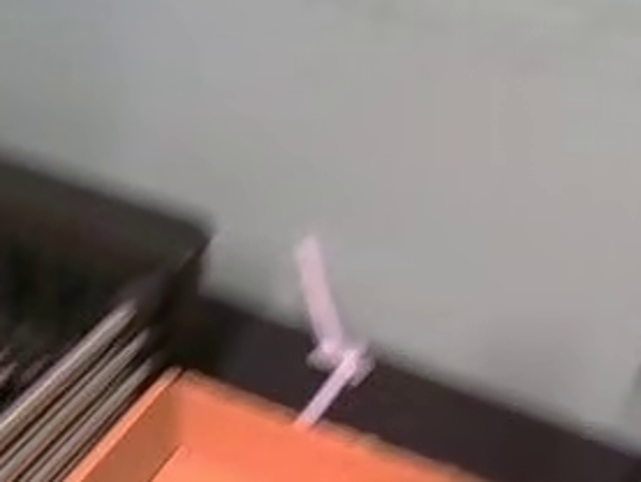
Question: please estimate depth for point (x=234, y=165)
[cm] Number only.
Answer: 44.4

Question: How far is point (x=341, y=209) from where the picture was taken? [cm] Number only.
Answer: 42.6

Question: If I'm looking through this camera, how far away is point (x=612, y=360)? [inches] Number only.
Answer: 15.5

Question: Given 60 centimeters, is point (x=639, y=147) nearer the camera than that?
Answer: Yes.

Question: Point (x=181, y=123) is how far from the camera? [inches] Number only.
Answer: 17.6

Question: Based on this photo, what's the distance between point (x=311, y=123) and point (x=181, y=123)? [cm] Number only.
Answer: 7.0

